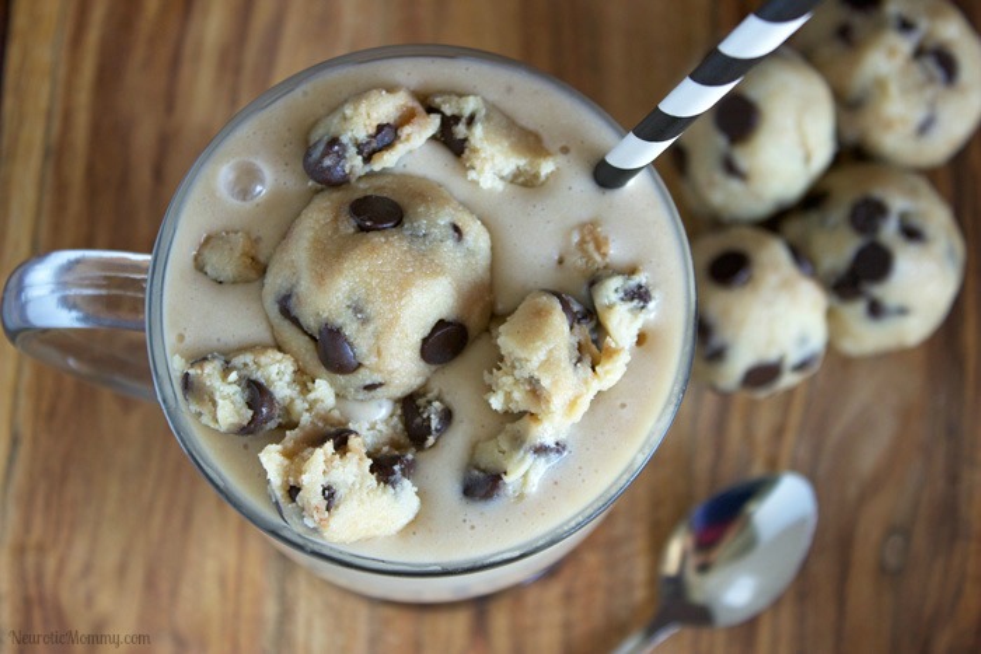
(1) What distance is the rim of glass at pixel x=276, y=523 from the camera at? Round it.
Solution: ~0.26 m
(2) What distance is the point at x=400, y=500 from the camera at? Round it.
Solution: ~0.25 m
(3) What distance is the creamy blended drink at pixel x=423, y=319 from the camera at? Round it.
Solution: ~0.26 m
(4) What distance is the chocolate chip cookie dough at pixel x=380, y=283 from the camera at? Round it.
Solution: ~0.26 m
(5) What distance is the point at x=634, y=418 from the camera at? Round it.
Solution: ~0.26 m
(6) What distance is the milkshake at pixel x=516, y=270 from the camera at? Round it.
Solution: ~0.27 m
